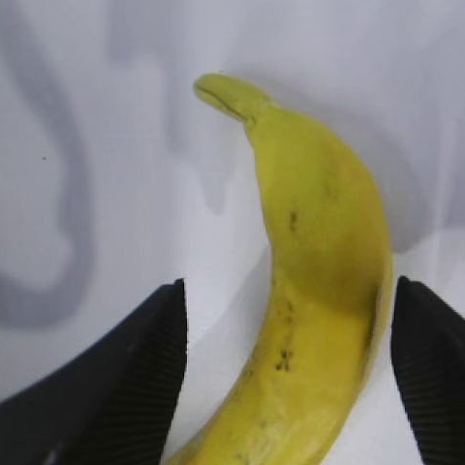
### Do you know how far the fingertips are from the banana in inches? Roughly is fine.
Distance from the fingertips to the banana: 1 inch.

